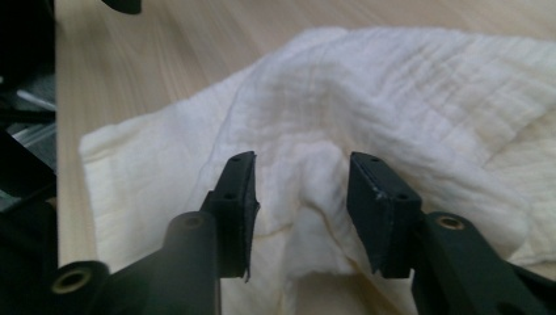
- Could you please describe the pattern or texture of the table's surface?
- The table has a light wood-grain pattern.
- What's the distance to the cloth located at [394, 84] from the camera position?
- 11.3 cm
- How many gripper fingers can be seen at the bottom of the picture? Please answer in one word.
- Two
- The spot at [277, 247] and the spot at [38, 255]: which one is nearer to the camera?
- the spot at [277, 247]
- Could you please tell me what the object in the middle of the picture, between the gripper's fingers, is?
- It is a crumpled white cloth.
